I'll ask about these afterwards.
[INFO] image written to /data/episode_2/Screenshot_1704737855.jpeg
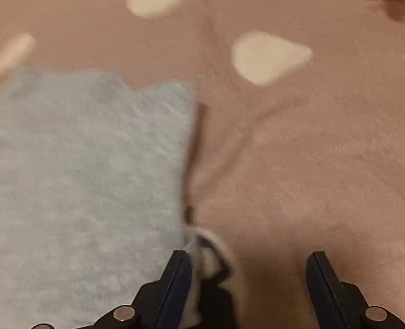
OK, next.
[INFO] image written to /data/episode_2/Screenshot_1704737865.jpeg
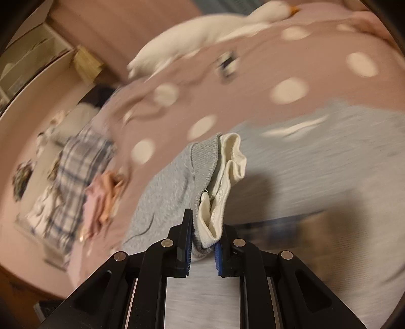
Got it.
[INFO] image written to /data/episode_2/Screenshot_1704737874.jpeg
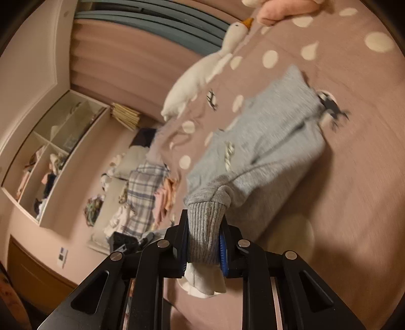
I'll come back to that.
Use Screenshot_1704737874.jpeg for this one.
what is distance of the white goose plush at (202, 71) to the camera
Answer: Approximately 726 millimetres.
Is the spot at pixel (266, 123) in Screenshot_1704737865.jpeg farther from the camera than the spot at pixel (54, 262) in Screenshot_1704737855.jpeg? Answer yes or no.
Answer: Yes.
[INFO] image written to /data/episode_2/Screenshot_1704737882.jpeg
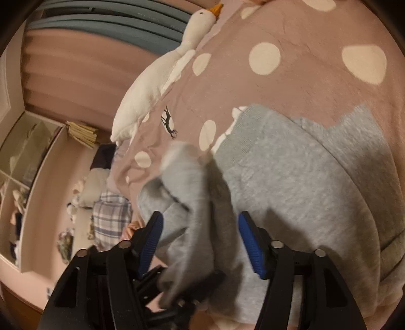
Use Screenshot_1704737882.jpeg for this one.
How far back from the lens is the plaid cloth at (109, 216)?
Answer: Approximately 904 millimetres.
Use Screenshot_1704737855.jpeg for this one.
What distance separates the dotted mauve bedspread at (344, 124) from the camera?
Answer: Approximately 179 millimetres.
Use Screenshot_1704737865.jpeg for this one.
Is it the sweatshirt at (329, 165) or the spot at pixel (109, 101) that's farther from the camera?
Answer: The spot at pixel (109, 101).
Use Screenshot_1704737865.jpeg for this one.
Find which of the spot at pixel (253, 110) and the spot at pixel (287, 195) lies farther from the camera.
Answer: The spot at pixel (253, 110).
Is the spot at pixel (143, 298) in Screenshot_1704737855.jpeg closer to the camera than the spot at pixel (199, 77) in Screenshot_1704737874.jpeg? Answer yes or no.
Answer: Yes.
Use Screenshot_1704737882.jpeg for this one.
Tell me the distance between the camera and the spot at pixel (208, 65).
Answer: Approximately 306 millimetres.
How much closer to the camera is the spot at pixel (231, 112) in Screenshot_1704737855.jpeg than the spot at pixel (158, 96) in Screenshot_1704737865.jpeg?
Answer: 224 millimetres.
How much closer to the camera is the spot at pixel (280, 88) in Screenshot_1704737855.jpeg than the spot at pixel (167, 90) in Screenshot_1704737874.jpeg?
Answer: 1251 millimetres.
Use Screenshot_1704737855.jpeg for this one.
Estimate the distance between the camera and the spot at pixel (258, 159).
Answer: Approximately 171 millimetres.
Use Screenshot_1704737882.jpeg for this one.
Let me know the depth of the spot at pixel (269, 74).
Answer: Approximately 203 millimetres.
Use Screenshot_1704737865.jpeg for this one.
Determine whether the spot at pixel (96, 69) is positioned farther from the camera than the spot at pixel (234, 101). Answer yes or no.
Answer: Yes.
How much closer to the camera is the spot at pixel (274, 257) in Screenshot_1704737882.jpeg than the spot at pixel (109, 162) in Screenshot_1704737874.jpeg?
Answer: 1542 millimetres.
